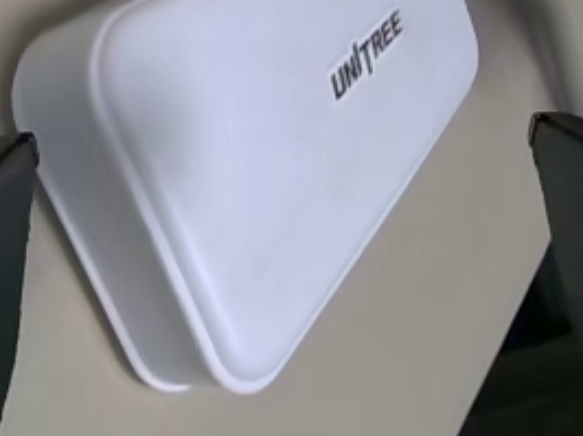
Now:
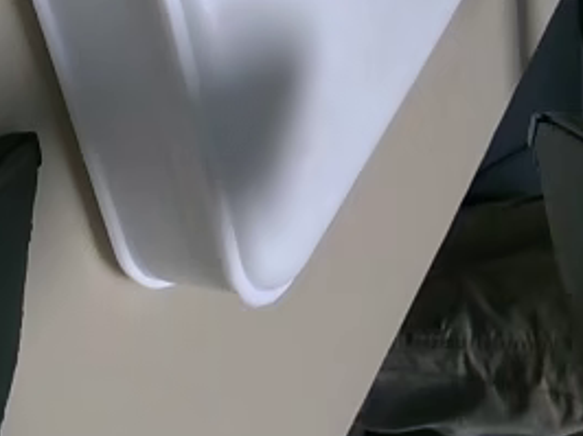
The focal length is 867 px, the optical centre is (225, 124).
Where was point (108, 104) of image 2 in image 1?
[102, 240]
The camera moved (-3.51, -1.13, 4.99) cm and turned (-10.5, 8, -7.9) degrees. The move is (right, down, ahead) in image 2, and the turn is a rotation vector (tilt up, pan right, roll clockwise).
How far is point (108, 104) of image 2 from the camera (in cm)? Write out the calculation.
Match in image 1: (102, 240)
Lens distortion: small
With the camera's turn undone = (102, 240) rotated by (10.5, -8, 7.9) degrees = (-28, 55)
Disparity in x = -28 - 108 = -136 px
Pixels from centre = -28 - 225 = -253 px
Depth = (focal length × move right - pixels from centre × move ahead) / disparity = (867 × (-3.51) - (-253) × 4.99) / (-136) = (-3043.17 - (-1262.47)) / (-136) = -1780.7 / (-136) = 13.1 cm
